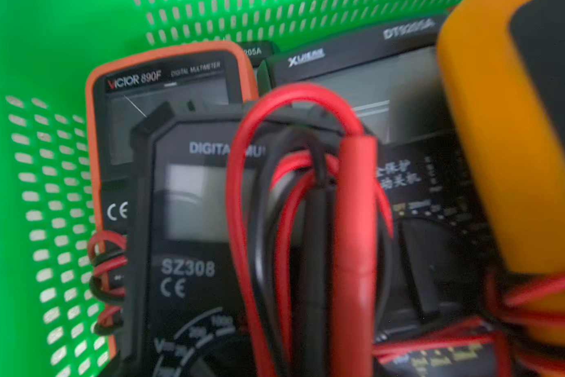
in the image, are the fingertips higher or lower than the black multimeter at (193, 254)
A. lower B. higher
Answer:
A.
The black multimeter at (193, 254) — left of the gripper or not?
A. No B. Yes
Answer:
B.
